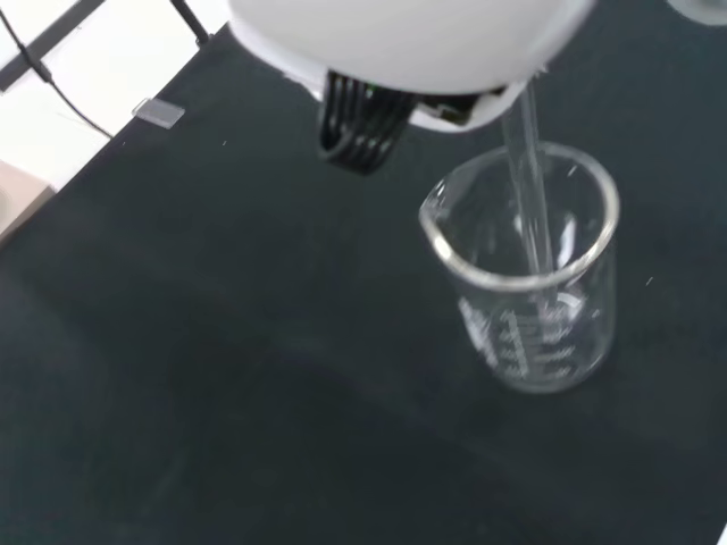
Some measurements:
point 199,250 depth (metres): 0.437
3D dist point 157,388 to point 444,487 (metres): 0.171
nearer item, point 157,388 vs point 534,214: point 534,214
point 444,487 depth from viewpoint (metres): 0.309
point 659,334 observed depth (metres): 0.322
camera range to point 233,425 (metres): 0.358
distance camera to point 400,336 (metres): 0.360
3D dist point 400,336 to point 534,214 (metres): 0.102
